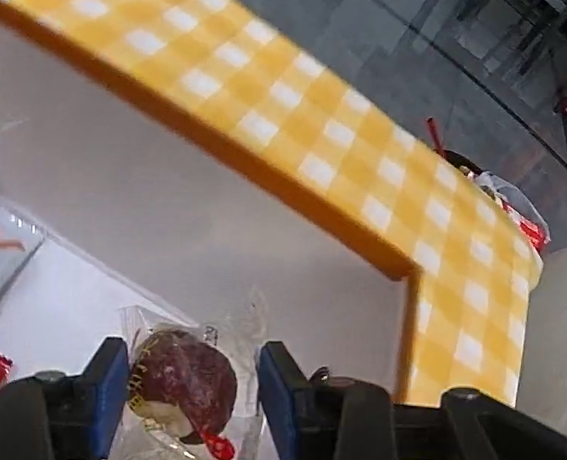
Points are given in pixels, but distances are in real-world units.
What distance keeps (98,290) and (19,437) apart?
216mm

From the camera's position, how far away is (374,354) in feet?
0.76

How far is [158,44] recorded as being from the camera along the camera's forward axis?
1.407ft

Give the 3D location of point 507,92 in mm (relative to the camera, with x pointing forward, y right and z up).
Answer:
(2205, 927, 550)

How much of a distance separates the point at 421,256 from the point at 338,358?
210mm

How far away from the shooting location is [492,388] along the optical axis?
405mm

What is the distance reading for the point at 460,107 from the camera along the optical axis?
1.83m

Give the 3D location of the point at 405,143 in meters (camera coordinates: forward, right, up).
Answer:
(0.534, 0.116, 0.080)

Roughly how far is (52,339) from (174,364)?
14.4 centimetres

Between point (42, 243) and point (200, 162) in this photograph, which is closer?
point (200, 162)

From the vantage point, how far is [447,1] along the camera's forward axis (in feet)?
8.39

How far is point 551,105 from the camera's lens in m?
2.45

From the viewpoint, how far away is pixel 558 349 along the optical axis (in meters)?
0.63

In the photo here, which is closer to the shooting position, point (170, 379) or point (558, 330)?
point (170, 379)

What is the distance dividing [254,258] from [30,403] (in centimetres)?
17.6

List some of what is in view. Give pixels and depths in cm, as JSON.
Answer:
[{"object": "dark brown round snack", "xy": [185, 380], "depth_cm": 13.2}]

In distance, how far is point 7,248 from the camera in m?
0.25

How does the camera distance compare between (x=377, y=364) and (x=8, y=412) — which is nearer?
(x=8, y=412)
